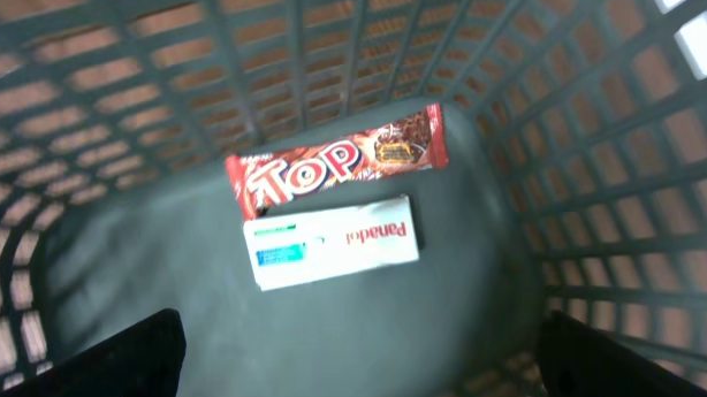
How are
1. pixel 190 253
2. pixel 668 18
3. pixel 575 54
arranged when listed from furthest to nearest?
1. pixel 190 253
2. pixel 575 54
3. pixel 668 18

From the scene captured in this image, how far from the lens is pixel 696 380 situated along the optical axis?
0.621 ft

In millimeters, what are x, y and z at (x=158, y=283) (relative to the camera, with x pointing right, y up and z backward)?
(-148, -64, -284)

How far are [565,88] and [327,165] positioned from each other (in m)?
0.171

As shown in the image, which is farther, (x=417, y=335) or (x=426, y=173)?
(x=426, y=173)

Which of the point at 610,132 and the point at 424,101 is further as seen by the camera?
the point at 424,101

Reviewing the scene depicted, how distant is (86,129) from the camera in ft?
0.653

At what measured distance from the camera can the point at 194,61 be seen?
0.596ft

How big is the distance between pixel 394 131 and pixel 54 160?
0.750 ft

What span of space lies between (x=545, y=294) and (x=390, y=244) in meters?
0.138

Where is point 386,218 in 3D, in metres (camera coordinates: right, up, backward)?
(0.025, -0.015, -0.289)

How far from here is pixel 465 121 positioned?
0.328 metres

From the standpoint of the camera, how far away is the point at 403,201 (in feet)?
0.968

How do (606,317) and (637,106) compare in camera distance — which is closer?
(637,106)

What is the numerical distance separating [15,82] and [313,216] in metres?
0.177

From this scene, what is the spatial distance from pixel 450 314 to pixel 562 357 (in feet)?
0.755

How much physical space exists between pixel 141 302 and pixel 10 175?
11.9 centimetres

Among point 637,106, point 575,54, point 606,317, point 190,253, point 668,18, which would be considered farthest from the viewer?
point 190,253

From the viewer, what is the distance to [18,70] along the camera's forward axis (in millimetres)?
148

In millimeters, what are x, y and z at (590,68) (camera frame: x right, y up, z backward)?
(137, 75, -212)

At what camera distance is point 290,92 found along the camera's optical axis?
0.243 meters

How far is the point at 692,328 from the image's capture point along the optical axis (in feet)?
0.641

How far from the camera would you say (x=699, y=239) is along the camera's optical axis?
7.36 inches
